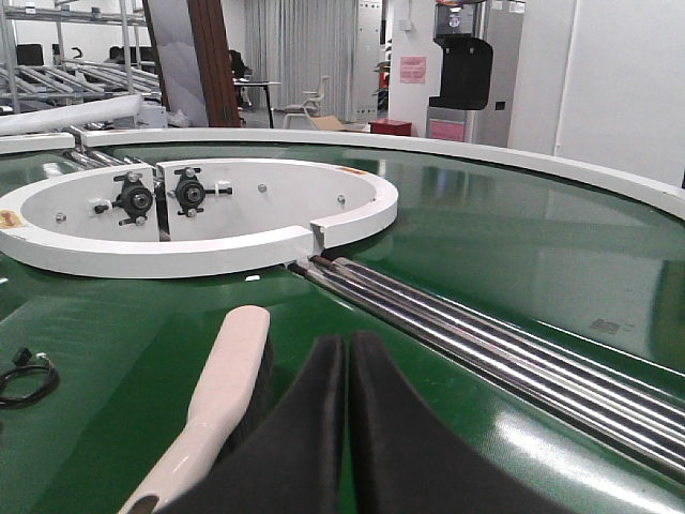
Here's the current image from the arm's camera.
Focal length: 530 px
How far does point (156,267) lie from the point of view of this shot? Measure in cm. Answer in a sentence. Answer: The estimated depth of point (156,267) from the camera is 61.8 cm.
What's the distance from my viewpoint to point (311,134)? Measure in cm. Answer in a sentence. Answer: The camera sees point (311,134) at a depth of 172.8 cm.
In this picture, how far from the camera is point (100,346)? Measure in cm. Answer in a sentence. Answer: Looking through the camera, point (100,346) is about 49.0 cm away.
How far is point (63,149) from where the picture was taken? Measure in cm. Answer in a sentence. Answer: In this image, the depth of point (63,149) is roughly 144.1 cm.
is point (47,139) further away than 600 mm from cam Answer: yes
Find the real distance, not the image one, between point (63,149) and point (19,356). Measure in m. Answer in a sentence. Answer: Measured in 3D, the distance from point (63,149) to point (19,356) is 1.149 m.
